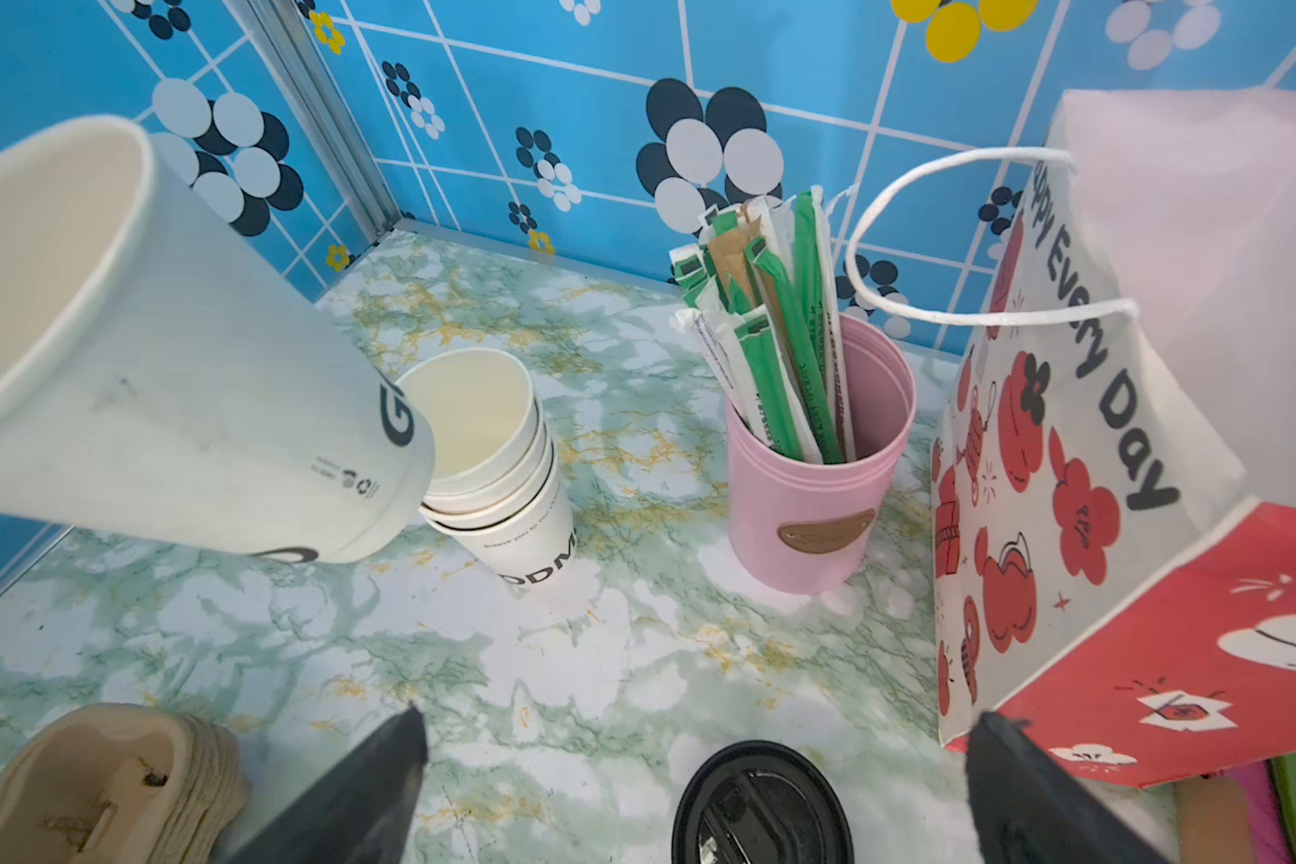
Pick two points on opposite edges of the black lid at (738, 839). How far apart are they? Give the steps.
True span: about 8.7 cm
Endpoints: (672, 839), (850, 839)
Apparent span = 850 - 672 = 178 px
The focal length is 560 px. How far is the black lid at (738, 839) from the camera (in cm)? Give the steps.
Depth = focal length * true span / apparent span = 560 * 8.7 / 178 = 27.4 cm
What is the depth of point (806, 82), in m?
0.430
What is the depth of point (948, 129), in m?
0.414
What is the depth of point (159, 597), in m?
0.433
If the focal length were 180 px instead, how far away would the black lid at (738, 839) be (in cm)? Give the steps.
Depth = focal length * true span / apparent span = 180 * 8.7 / 178 = 8.8 cm
